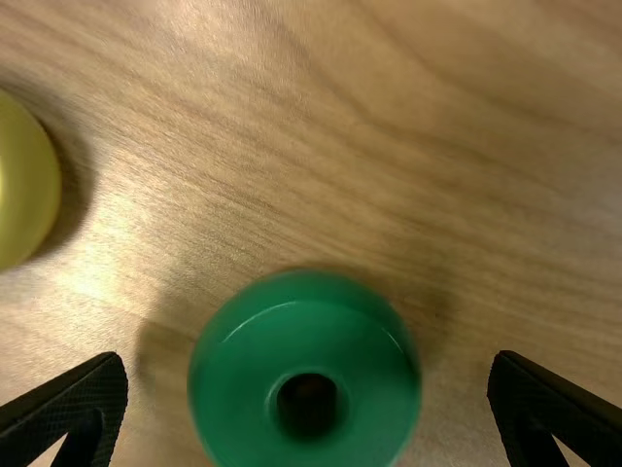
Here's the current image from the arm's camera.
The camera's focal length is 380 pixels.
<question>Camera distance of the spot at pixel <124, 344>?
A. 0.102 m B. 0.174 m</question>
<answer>A</answer>
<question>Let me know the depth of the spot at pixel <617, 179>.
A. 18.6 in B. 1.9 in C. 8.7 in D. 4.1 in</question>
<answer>D</answer>
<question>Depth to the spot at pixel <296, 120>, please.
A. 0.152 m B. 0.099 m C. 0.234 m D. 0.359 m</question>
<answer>B</answer>
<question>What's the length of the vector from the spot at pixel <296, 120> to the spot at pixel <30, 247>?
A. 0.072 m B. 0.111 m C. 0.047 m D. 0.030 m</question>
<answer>A</answer>
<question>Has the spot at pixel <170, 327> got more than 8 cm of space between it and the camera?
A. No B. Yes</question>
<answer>B</answer>
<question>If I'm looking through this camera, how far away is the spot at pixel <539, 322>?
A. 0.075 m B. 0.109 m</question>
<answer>B</answer>
